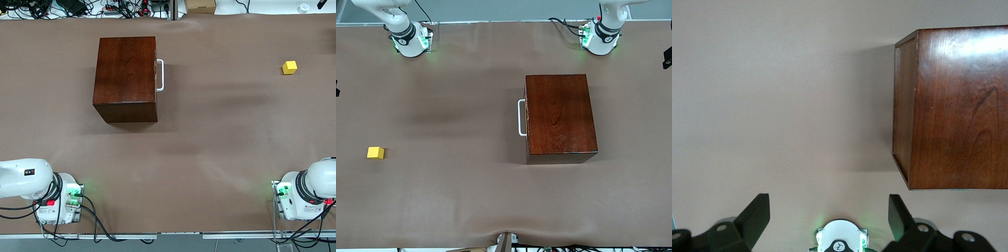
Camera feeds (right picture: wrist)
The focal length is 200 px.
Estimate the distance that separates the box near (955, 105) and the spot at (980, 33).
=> Estimated: 13.8 cm.
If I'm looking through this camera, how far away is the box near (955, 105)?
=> Looks like 41.6 cm.
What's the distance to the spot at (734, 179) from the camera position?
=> 73.1 cm.
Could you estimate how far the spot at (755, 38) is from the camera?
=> 60.5 cm, roughly.
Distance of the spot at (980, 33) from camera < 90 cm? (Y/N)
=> Y
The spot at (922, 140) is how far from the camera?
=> The camera is 43.8 cm from the spot at (922, 140).
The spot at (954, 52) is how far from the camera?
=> Around 39.1 cm.
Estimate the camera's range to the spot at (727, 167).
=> Estimated at 72.0 cm.
